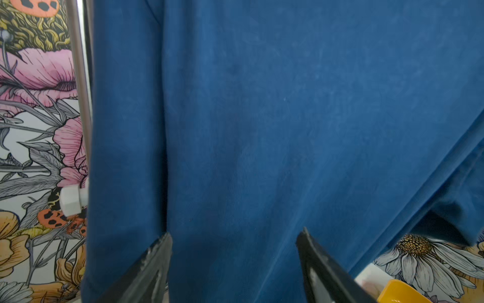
Measured at the fingertips, my distance to the dark navy blue cloth t-shirt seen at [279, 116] is 3 inches.
